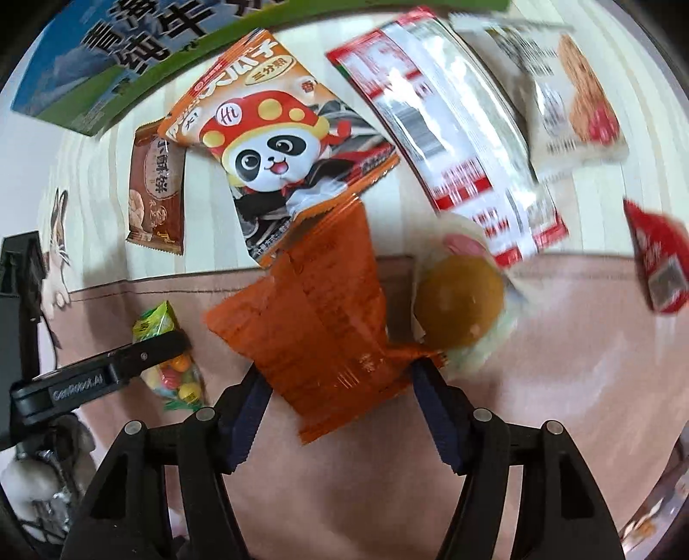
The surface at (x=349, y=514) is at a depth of 15 cm.
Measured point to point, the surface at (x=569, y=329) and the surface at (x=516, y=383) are 4 cm apart.
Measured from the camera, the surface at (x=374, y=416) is 14 cm away.
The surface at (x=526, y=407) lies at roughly 11 cm from the camera.
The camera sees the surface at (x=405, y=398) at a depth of 13 cm.
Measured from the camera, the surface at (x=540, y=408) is 11 cm away.
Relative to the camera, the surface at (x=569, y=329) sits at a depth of 10 cm.
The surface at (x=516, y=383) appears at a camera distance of 11 cm.
